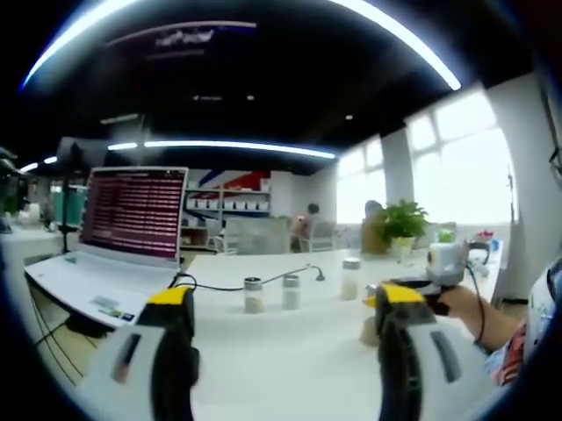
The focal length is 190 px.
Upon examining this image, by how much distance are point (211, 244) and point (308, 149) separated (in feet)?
9.73

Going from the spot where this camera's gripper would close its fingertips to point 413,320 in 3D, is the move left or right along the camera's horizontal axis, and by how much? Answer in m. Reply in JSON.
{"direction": "right", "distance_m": 0.059}

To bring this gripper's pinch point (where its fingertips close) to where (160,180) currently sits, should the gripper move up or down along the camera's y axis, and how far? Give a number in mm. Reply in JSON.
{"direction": "up", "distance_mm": 120}

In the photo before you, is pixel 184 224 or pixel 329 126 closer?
pixel 329 126

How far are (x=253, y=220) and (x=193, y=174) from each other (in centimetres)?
419.2

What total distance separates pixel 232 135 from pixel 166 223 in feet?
12.02

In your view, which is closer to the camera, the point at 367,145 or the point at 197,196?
the point at 367,145

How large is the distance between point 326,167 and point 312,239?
2.94 metres

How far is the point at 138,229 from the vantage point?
328 mm

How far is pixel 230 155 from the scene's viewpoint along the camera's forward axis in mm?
4975

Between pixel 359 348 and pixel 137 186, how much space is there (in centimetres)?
61.2

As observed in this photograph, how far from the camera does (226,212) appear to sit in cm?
494.7

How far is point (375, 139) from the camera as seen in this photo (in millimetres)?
3225

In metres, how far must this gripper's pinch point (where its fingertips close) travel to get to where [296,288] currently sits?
0.36

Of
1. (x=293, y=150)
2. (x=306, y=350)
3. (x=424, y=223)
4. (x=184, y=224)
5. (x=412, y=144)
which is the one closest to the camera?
(x=306, y=350)

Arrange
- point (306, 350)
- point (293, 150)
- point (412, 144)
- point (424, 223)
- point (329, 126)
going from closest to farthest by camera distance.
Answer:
point (306, 350) < point (424, 223) < point (412, 144) < point (329, 126) < point (293, 150)

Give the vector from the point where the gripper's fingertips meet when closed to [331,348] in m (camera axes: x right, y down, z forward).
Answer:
(0.087, 0.212, 0.136)

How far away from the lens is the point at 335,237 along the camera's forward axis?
285.8cm

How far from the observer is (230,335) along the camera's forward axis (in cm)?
29.6

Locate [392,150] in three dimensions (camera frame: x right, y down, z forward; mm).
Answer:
(1901, -1031, 2779)

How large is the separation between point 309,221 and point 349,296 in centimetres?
249.2

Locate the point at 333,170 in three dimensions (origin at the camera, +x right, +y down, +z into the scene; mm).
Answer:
(1280, -1012, 4787)

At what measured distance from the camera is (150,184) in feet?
1.20

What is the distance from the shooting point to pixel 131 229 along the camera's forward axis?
1.052ft

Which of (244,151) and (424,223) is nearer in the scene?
(424,223)

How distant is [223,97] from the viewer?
2280 mm

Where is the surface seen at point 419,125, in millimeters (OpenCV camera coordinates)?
(2127, -1310, 2135)
